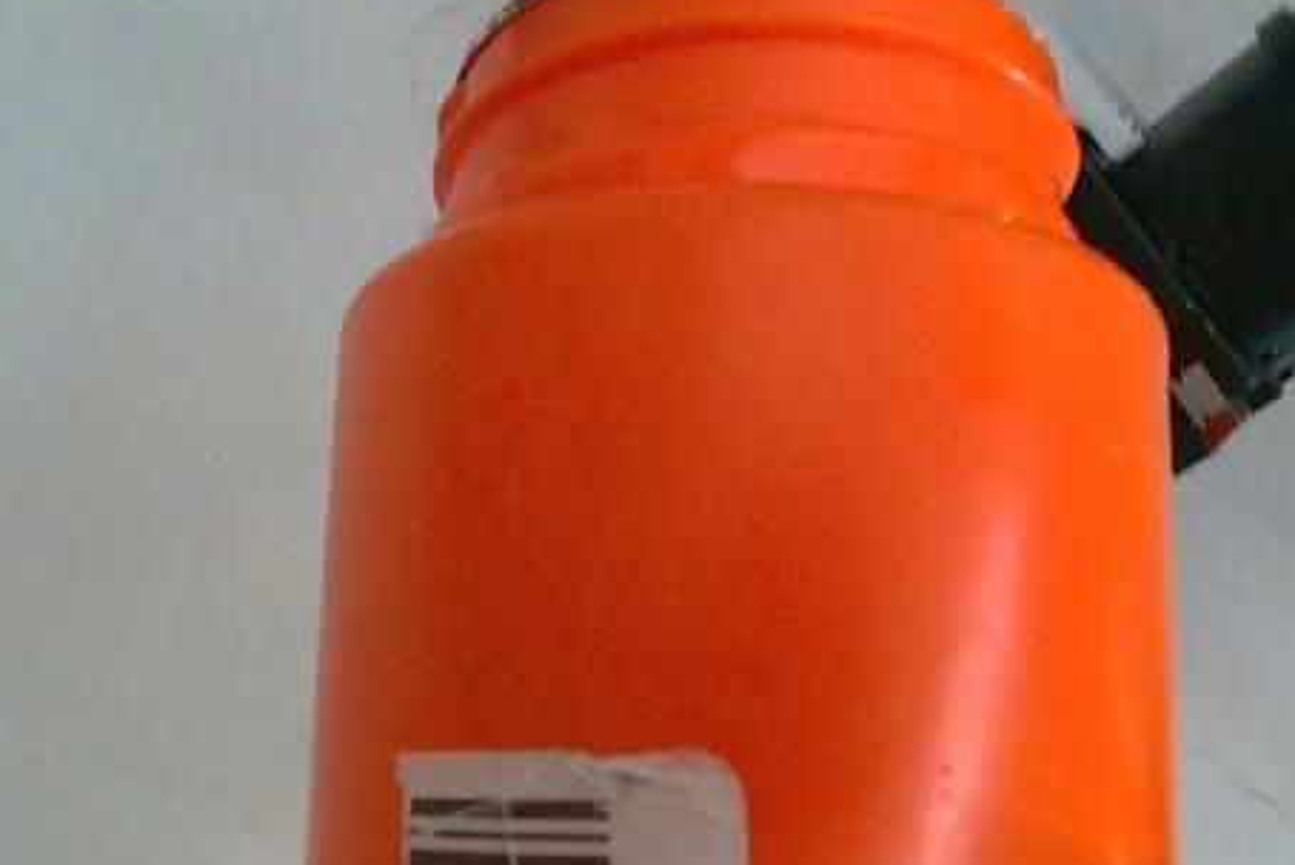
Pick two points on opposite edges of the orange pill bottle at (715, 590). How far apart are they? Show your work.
Physical span ~ 5.0 cm
Opposite edges: (326, 590), (1170, 590)
Span in pixels = 1170 - 326 = 844 px
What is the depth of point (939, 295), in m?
0.057
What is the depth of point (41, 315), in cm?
27.9
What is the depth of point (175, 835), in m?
0.232
